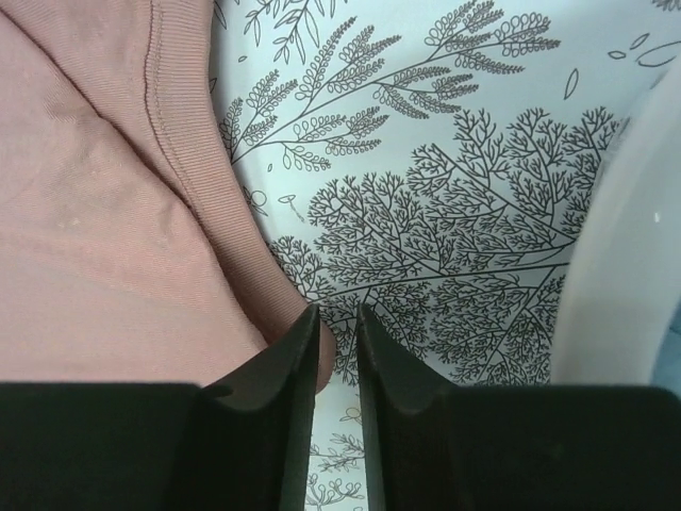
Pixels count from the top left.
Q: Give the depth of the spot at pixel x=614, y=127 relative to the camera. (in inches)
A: 4.4 inches
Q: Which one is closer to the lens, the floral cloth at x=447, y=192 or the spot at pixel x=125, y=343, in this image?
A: the floral cloth at x=447, y=192
